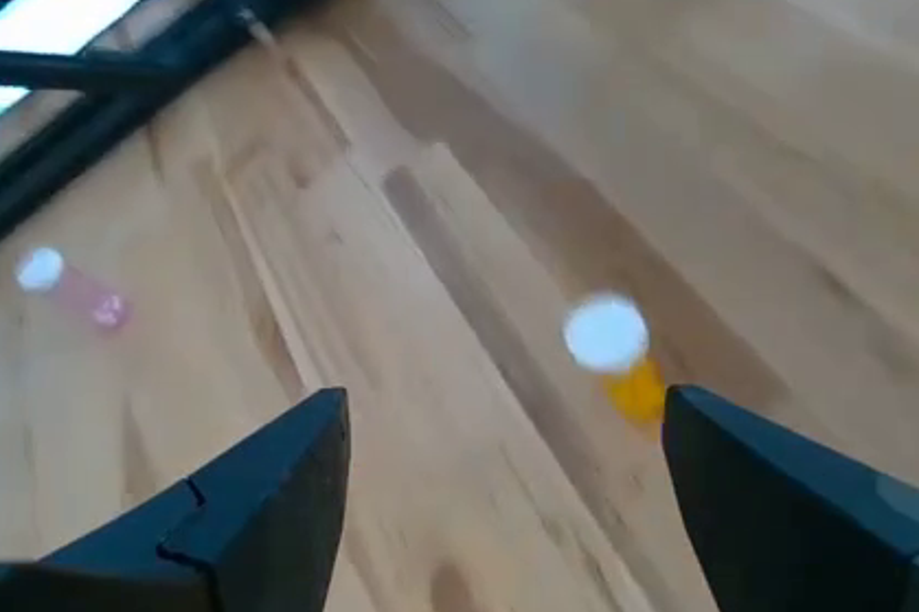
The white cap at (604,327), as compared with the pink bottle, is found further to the right in the image.
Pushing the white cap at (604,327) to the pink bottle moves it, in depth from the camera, farther
